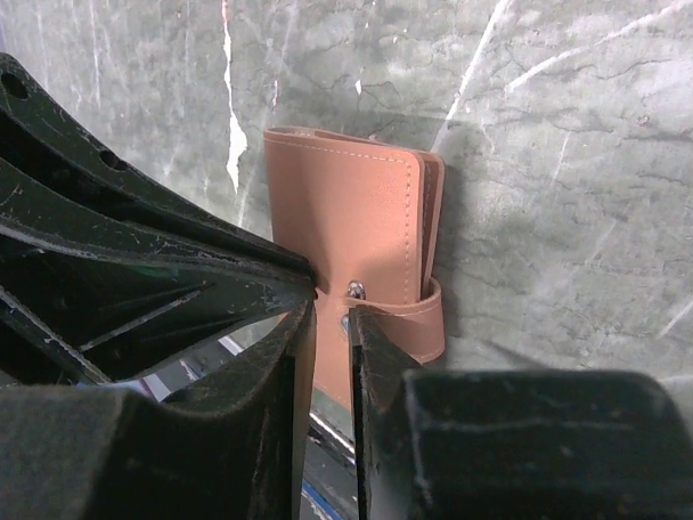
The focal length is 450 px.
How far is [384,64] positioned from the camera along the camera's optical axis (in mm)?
141

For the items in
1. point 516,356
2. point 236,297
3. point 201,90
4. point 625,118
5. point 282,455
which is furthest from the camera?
point 201,90

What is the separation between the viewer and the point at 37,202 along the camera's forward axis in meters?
0.12

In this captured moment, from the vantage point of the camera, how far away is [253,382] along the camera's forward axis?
0.08 m

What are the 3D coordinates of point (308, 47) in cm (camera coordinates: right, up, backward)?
(-1.4, 7.8, -16.3)

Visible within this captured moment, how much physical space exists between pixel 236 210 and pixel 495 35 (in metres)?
0.16

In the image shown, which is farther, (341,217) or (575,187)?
(341,217)

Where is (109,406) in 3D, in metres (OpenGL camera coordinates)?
(-0.017, -0.011, -0.033)

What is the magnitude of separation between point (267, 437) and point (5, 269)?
106 mm

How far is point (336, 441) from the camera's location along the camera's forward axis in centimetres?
23.0

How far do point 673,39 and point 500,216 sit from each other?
0.179ft

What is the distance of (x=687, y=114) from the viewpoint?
0.295ft

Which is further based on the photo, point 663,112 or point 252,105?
point 252,105

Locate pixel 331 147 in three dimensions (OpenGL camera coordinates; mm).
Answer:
(-5, 36, -142)

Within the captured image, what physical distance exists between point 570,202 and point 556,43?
3.8 centimetres

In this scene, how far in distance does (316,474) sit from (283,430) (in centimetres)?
19.9

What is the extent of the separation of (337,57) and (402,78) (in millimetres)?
30

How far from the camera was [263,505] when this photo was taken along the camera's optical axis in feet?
0.23

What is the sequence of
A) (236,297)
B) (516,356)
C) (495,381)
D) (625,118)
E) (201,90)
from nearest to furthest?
1. (495,381)
2. (625,118)
3. (516,356)
4. (236,297)
5. (201,90)

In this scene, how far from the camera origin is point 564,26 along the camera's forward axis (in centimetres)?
10.1

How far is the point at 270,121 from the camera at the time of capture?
0.19 meters

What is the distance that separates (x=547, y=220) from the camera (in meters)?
0.12
